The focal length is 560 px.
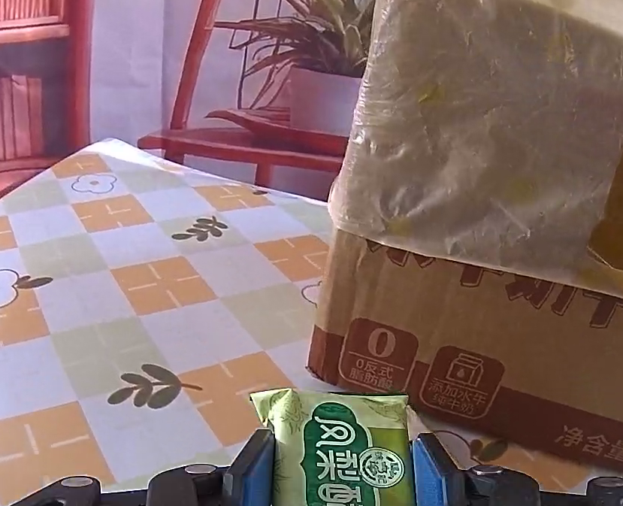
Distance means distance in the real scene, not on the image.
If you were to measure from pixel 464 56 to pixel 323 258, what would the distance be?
24.1 cm

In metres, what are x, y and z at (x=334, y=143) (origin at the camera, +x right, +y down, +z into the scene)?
(0.031, -0.151, 0.762)

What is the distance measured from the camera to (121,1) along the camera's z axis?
1.880ft

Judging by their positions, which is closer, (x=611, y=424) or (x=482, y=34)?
(x=482, y=34)

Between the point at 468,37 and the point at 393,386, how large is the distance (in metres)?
0.18

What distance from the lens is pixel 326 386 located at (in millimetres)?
303

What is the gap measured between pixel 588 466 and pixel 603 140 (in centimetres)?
18.7

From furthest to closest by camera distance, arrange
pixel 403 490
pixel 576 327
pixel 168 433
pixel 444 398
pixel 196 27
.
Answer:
pixel 196 27 → pixel 444 398 → pixel 168 433 → pixel 576 327 → pixel 403 490

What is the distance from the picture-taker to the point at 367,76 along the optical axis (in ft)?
0.74

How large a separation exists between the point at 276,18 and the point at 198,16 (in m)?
0.10

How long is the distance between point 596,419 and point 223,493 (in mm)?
233

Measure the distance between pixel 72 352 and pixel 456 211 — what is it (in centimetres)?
21.9

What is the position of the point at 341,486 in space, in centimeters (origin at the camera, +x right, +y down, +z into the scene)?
(0.7, 5.6, 12.6)

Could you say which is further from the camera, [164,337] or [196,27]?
[196,27]

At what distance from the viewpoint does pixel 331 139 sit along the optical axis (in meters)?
0.76

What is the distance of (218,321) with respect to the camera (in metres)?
0.34

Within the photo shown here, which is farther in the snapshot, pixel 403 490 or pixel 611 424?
pixel 611 424

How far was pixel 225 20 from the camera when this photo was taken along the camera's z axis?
24.89 inches

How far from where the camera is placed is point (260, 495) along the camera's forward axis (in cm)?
11.5

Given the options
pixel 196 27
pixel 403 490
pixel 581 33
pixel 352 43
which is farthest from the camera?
pixel 352 43

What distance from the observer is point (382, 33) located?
0.21 metres

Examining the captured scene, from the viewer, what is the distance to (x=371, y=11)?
0.67 meters

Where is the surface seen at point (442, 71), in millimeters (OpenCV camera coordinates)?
(50, -72, 210)
